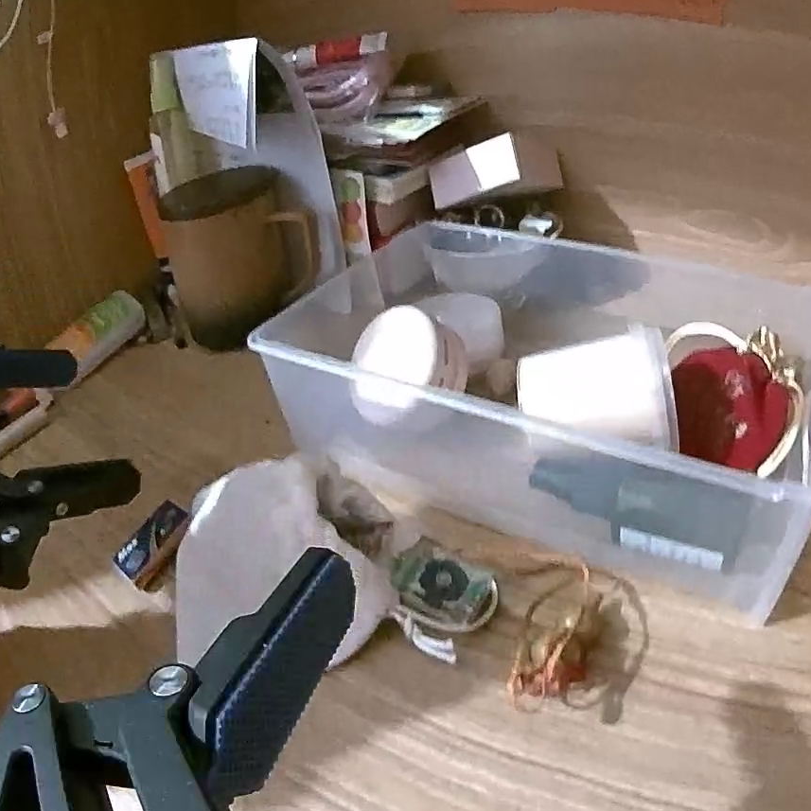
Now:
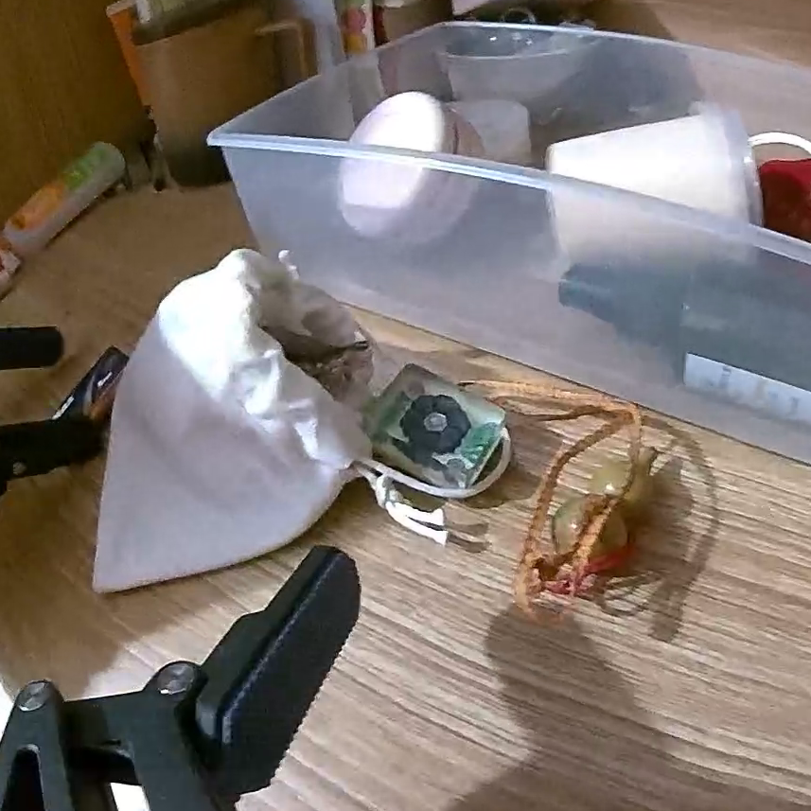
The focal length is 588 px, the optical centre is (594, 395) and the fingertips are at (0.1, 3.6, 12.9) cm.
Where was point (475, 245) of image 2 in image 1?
[463, 435]
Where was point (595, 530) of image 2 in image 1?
[558, 652]
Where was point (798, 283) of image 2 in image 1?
[697, 477]
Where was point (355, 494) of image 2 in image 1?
[388, 629]
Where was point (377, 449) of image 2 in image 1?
[402, 597]
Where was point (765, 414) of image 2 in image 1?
[680, 566]
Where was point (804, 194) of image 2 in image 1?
[719, 383]
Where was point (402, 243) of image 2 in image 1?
[405, 431]
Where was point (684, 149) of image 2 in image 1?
[617, 366]
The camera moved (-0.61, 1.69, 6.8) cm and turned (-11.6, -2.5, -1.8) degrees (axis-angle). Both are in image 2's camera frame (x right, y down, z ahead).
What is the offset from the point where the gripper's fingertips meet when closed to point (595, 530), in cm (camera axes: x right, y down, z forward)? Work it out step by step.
Match in image 1: (558, 652)
Lens distortion: too large to triangulate
Depth ≈ 13.1 cm
Right of the camera = (x - centre x) · depth / focal length = (595 - 594) · 13.1 / 588 = 0.0 cm
Down from the camera = (y - centre y) · depth / focal length = (530 - 395) · 13.1 / 588 = 3.0 cm
From the fingertips = (right, down, depth) - fingertips = (0.0, 3.0, 13.1) - (0.1, 3.6, 12.9) = (-0.1, -0.6, 0.2) cm
Would closing now pinch that exact spot? yes
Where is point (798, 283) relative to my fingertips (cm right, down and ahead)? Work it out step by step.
Match in image 1: (697, 477)
Lens distortion: too large to triangulate
Depth ≈ 12.3 cm
Right of the camera ≈ 4.5 cm
Down from the camera ≈ -2.5 cm
From the fingertips = (right, down, depth) - fingertips = (4.5, -2.5, 12.3) - (0.1, 3.6, 12.9) = (4.4, -6.1, -0.6) cm
Would closing now pinch that exact spot? no
